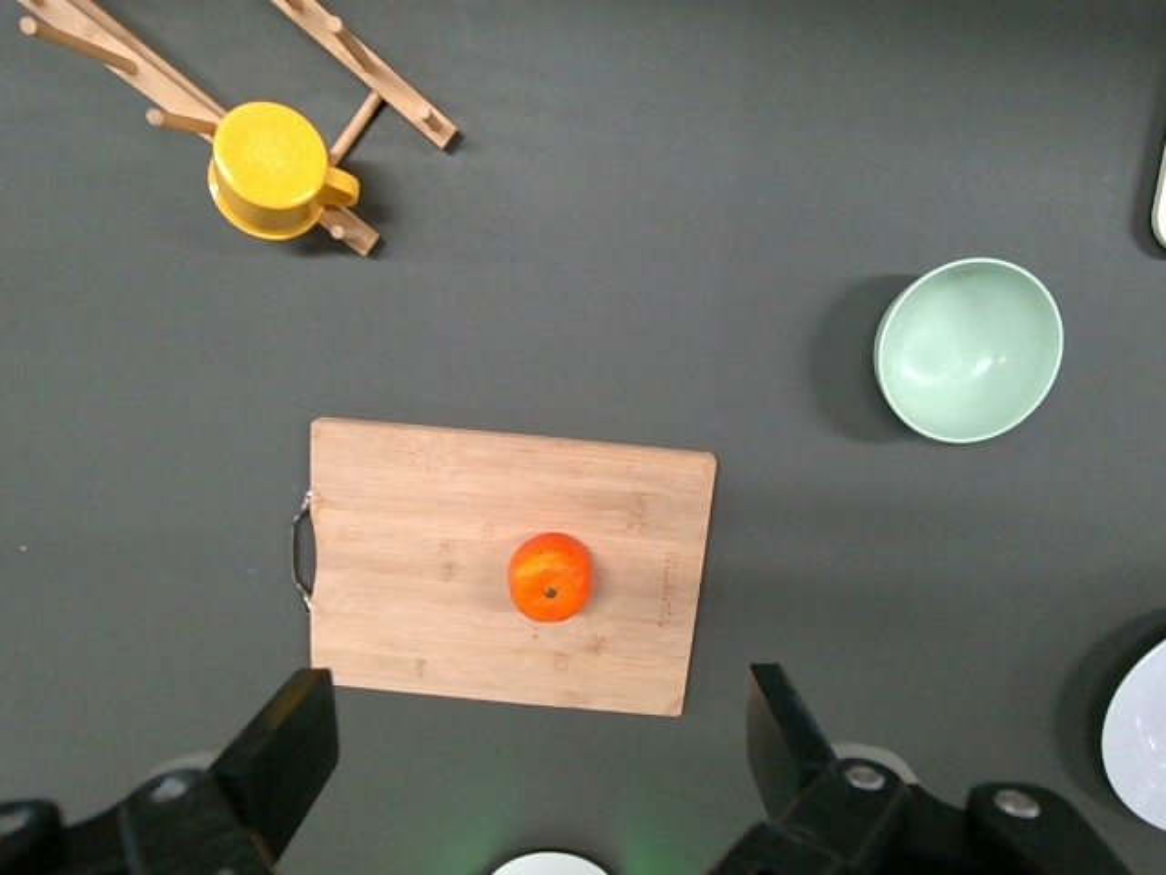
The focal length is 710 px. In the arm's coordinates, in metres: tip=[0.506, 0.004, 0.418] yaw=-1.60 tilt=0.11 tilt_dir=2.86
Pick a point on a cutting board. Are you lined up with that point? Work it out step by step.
Cutting board: at (423, 511)
Where the gripper would land: (589, 422)
Gap right in the picture ~ -0.139 m
Gap up in the picture ~ -0.070 m
Picture right, in the arm's axes = (cos(yaw), sin(yaw)) = (cos(-1.60), sin(-1.60)) = (-0.029, -1.000)
Picture up, in the arm's axes = (-sin(yaw), cos(yaw)) = (1.000, -0.029)
Move = gap right * picture right + gap up * picture up = -0.139 * (-0.029, -1.000) + (-0.070) * (1.000, -0.029) = (-0.066, 0.141) m
Goal = tip + move = (0.506, 0.004) + (-0.066, 0.141) = (0.440, 0.145) m
Length of the move = sqrt((-0.066)**2 + 0.141**2) = 0.156 m
Lined up (within 0.02 m)? 0.156 >= 0.02, so no
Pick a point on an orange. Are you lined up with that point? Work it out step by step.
Orange: at (549, 573)
Where the gripper would land: (589, 422)
Gap right in the picture ~ -0.032 m
Gap up in the picture ~ -0.106 m
Picture right, in the arm's axes = (cos(yaw), sin(yaw)) = (cos(-1.60), sin(-1.60)) = (-0.029, -1.000)
Picture up, in the arm's axes = (-sin(yaw), cos(yaw)) = (1.000, -0.029)
Move = gap right * picture right + gap up * picture up = -0.032 * (-0.029, -1.000) + (-0.106) * (1.000, -0.029) = (-0.105, 0.035) m
Goal = tip + move = (0.506, 0.004) + (-0.105, 0.035) = (0.401, 0.039) m
Length of the move = sqrt((-0.105)**2 + 0.035**2) = 0.111 m
Lined up (within 0.02 m)? 0.111 >= 0.02, so no
